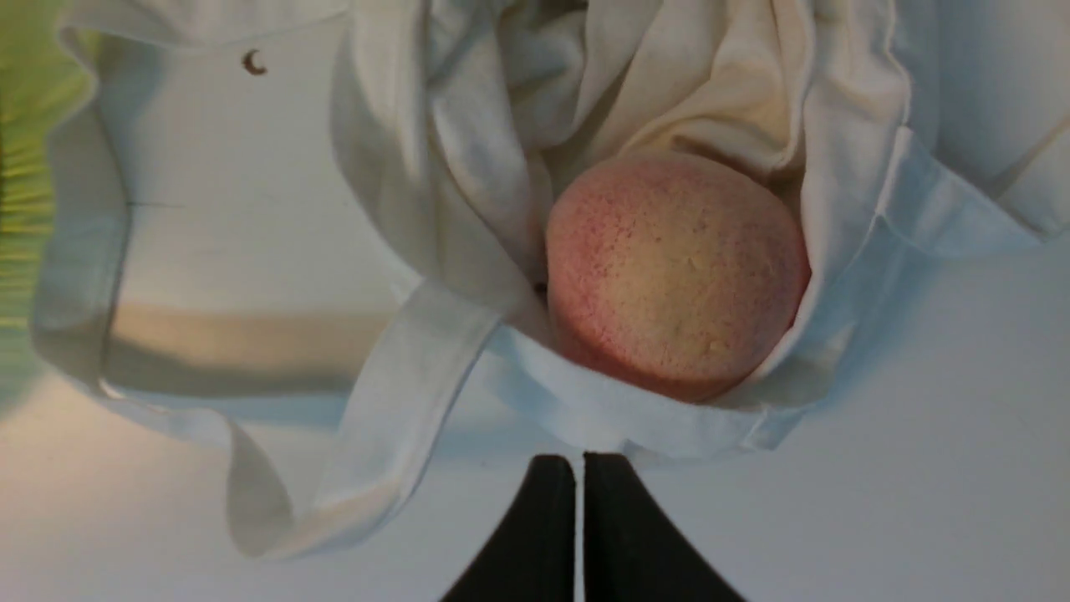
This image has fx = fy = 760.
I need the width of the peach. Use cm.

7.6 cm, roughly.

